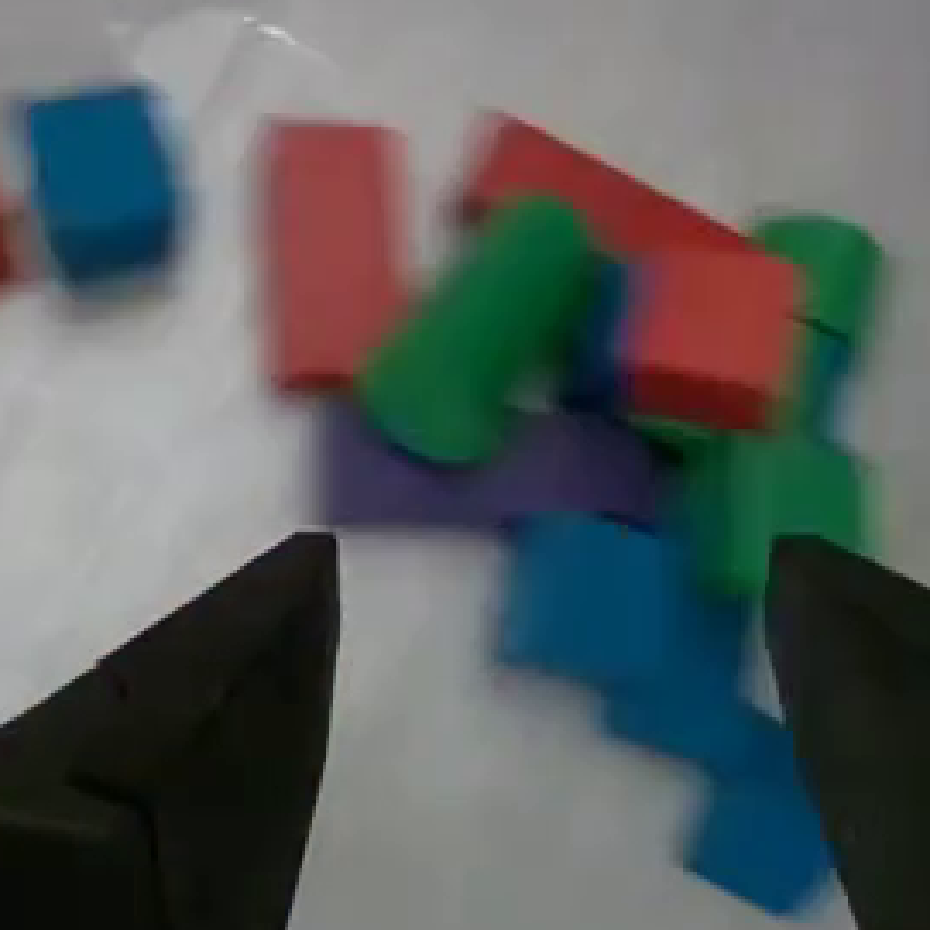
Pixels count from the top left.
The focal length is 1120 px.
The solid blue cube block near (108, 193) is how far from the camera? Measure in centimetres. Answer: 22.3 cm
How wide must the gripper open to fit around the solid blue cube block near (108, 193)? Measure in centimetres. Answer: 2.8 cm
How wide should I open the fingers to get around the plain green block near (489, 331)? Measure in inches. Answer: 1.1 in
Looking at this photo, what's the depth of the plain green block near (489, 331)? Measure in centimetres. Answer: 22.4 cm
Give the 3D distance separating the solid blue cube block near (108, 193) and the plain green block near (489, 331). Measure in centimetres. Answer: 8.1 cm
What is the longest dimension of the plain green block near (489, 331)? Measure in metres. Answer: 0.064 m
